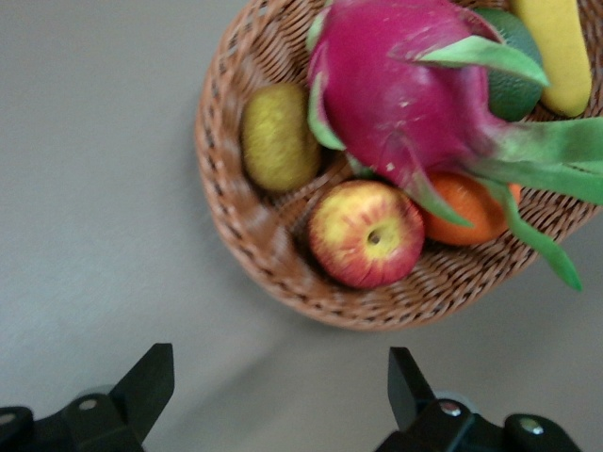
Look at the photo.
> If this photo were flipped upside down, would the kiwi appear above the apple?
No
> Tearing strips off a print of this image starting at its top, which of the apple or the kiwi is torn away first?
The kiwi
